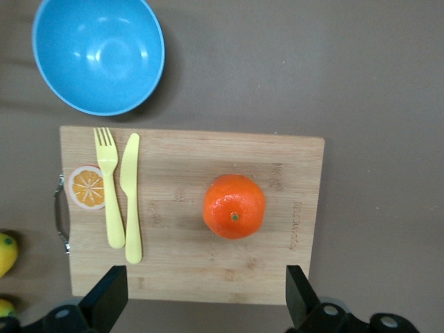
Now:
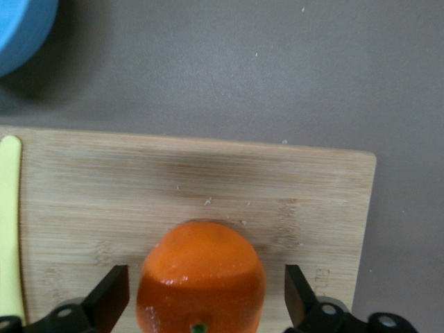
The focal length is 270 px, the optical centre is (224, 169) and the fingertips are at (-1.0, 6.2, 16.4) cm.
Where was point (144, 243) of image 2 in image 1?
[201, 188]
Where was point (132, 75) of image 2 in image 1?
[192, 99]
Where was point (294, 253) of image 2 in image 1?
[281, 193]
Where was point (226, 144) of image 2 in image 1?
[244, 135]
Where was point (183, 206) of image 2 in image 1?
[222, 168]
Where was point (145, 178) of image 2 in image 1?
[202, 153]
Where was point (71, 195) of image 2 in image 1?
[163, 163]
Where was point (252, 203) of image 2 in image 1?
[258, 165]
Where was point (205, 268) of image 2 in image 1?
[237, 191]
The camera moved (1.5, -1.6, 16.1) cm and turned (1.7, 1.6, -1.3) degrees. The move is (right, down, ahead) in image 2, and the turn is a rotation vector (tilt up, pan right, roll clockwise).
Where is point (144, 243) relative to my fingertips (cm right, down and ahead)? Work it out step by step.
Same point in image 1: (201, 188)
Lens distortion: small
Without the rotation = (201, 188) rotated by (-1.7, -1.6, 1.3) degrees = (193, 196)
Parallax in x = 193 - 144 = 49 px
Pixels from centre = 193 - 224 = -31 px
Depth = (focal length * move right - pixels from centre * move ahead) / parallax = (270 * 1.5 - (-31) * 16.1) / 49 = (405 - (-499.1)) / 49 = 904.1 / 49 = 18.5 cm
Right of the camera = (x - centre x) * depth / focal length = (144 - 224) * 18.5 / 270 = -5.5 cm
Down from the camera = (y - centre y) * depth / focal length = (243 - 169) * 18.5 / 270 = 5.1 cm
Offset = (right, down, depth) - fingertips = (-5.5, 5.1, 18.5) - (-1.0, 6.2, 16.4) = (-4.5, -1.1, 2.1) cm
Would closing now pinch that exact spot? no
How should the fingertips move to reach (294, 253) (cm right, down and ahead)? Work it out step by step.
Same point in image 1: (281, 193)
Lens distortion: small
Without the rotation = (281, 193) rotated by (-1.7, -1.6, 1.3) degrees = (273, 202)
Parallax in y = 202 - 253 = -51 px
Pixels from centre = 202 - 169 = 33 px
Depth = (focal length * move down - pixels from centre * move ahead) / parallax = (270 * (-1.6) - 33 * 16.1) / (-51) = (-432 - 531.3) / (-51) = -963.3 / (-51) = 18.9 cm
Right of the camera = (x - centre x) * depth / focal length = (294 - 224) * 18.9 / 270 = 4.9 cm
Down from the camera = (y - centre y) * depth / focal length = (253 - 169) * 18.9 / 270 = 5.9 cm
Offset = (right, down, depth) - fingertips = (4.9, 5.9, 18.9) - (-1.0, 6.2, 16.4) = (5.9, -0.3, 2.5) cm
Would closing now pinch that exact spot? no
